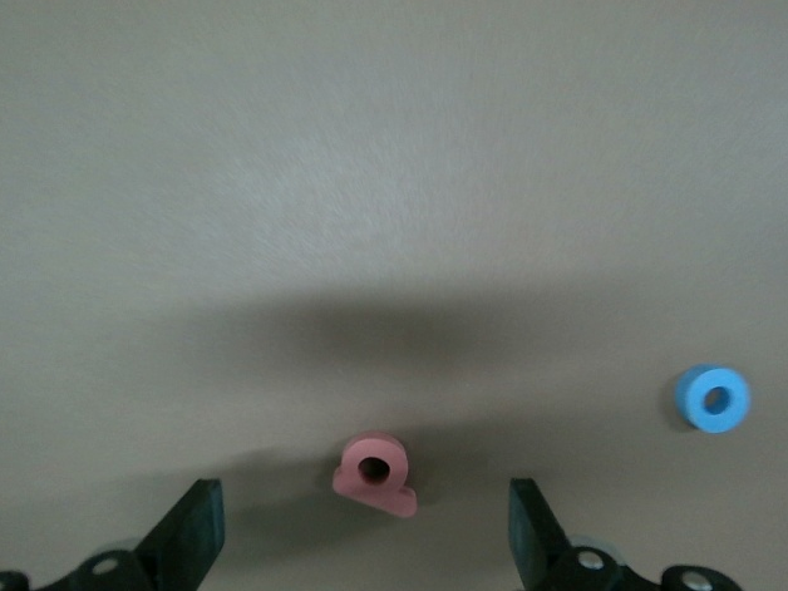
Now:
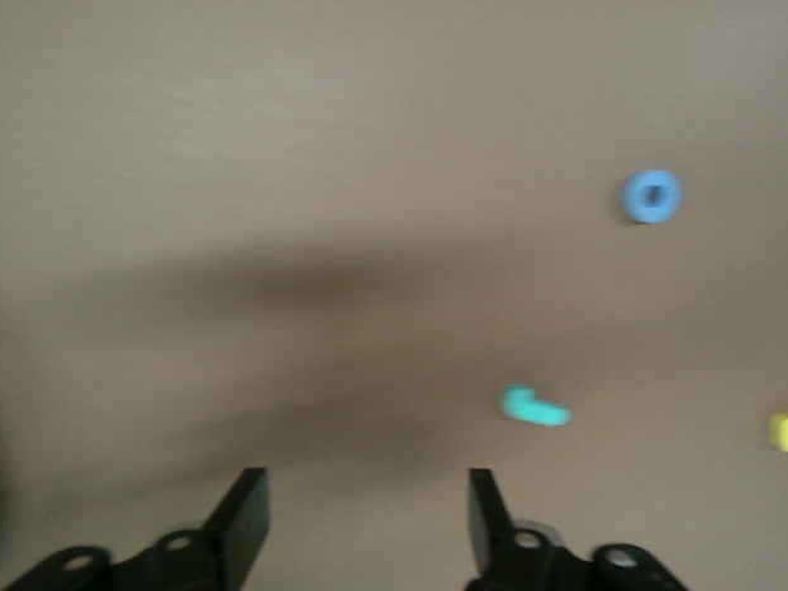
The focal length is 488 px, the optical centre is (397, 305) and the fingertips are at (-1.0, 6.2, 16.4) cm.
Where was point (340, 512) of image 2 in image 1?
out of view
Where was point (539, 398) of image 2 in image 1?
out of view
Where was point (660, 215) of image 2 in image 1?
[720, 424]
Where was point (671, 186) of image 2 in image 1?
[739, 392]
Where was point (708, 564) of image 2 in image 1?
out of view
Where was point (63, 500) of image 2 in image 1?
out of view
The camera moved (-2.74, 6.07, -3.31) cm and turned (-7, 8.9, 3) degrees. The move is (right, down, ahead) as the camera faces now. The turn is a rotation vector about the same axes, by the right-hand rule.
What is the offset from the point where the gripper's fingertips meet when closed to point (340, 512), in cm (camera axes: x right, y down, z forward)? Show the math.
Match in image 1: out of view, so can't triangulate
Depth by eye ≈ 23.8 cm
Right of the camera = (x − centre x) × depth ÷ focal length = (340 − 397) × 23.8 ÷ 488 = -2.8 cm
Down from the camera = (y − centre y) × depth ÷ focal length = (512 − 305) × 23.8 ÷ 488 = 10.1 cm
Offset = (right, down, depth) − fingertips = (-2.8, 10.1, 23.8) − (-1.0, 6.2, 16.4) = (-1.8, 3.9, 7.4) cm
Is that point where the fingertips would close? no
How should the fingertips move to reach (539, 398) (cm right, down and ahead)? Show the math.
Match in image 1: out of view, so can't triangulate
Depth by eye ≈ 25.0 cm
Right of the camera = (x − centre x) × depth ÷ focal length = (539 − 397) × 25.0 ÷ 488 = 7.3 cm
Down from the camera = (y − centre y) × depth ÷ focal length = (398 − 305) × 25.0 ÷ 488 = 4.8 cm
Offset = (right, down, depth) − fingertips = (7.3, 4.8, 25.0) − (-1.0, 6.2, 16.4) = (8.3, -1.4, 8.6) cm
Is that point where the fingertips would close? no
